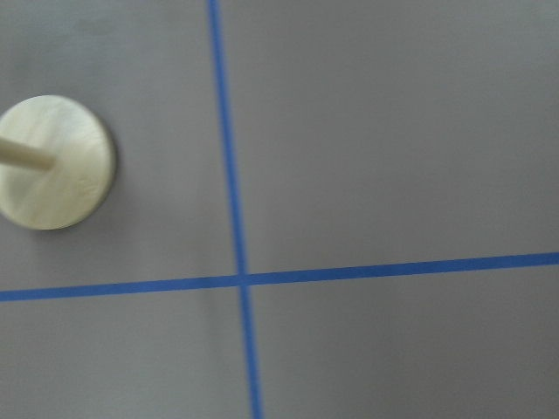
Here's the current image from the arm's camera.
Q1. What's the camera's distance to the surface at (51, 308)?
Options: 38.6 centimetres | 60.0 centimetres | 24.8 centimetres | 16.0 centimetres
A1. 38.6 centimetres

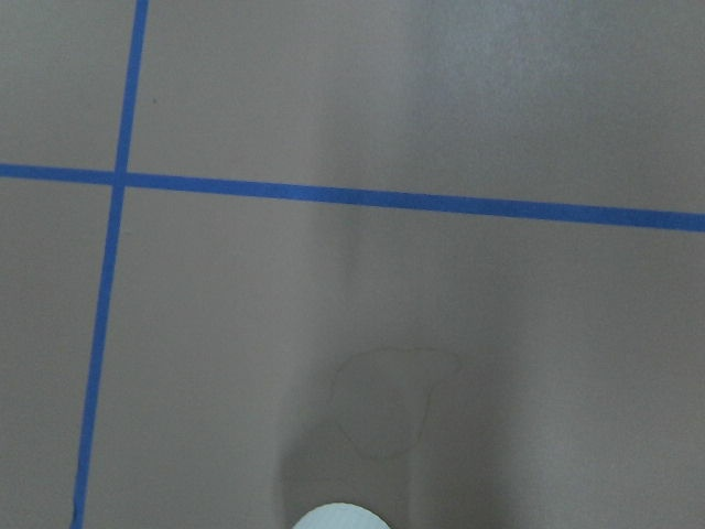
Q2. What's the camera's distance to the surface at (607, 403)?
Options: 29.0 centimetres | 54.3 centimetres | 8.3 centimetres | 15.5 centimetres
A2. 29.0 centimetres

